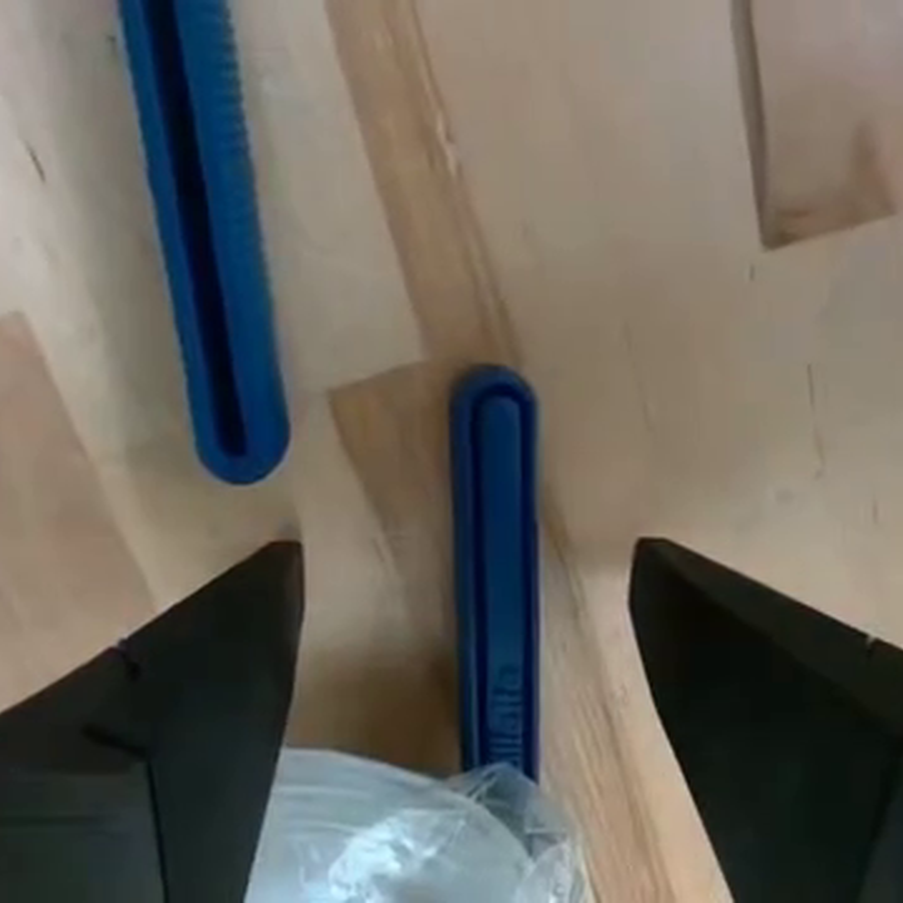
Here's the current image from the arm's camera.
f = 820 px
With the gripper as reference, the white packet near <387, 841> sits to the left.
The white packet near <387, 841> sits 10.8cm from the camera.
